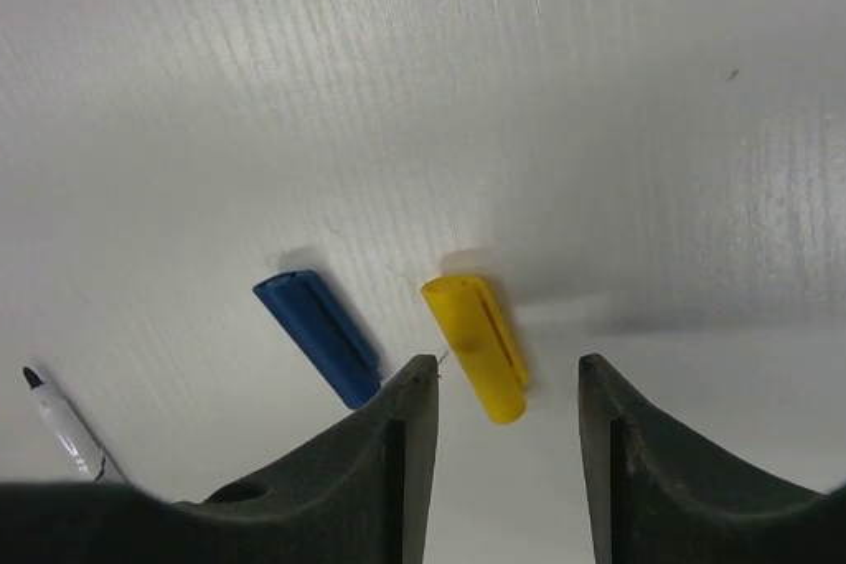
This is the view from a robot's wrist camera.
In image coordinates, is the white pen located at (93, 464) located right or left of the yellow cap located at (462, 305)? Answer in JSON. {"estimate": "left"}
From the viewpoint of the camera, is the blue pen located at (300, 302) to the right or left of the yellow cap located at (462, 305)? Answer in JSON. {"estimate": "left"}
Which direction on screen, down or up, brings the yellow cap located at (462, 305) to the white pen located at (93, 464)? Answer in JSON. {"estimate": "down"}
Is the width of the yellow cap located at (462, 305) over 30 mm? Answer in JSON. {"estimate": false}
